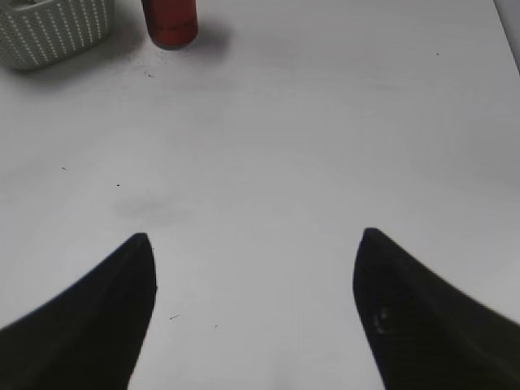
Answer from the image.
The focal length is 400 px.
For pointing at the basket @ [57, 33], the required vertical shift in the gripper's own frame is up.
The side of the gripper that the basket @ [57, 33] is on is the left.
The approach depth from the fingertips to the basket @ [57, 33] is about 31 centimeters.
